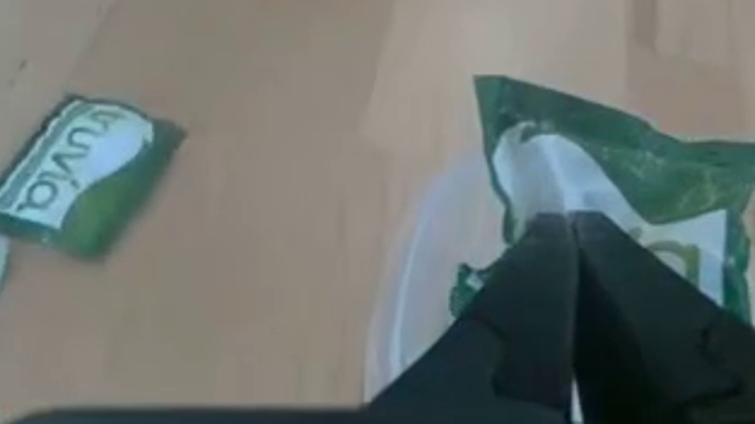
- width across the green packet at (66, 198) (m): 0.050
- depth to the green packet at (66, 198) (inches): 8.6
